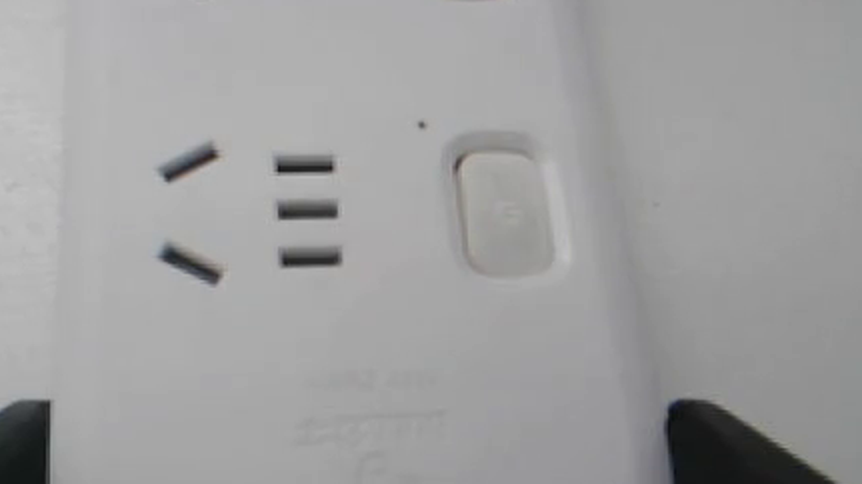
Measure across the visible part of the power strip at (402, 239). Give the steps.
True size ~ 7.0 cm
Edges: (65, 239), (617, 239)
Apparent size = 617 - 65 = 552 px
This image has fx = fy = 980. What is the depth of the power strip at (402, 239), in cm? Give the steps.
Depth = focal length * true size / apparent size = 980 * 7.0 / 552 = 12.4 cm
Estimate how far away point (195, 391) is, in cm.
11.3
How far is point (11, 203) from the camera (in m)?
0.15
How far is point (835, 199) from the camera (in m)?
0.17
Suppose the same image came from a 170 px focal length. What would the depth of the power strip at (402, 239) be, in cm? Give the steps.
Depth = focal length * true size / apparent size = 170 * 7.0 / 552 = 2.2 cm
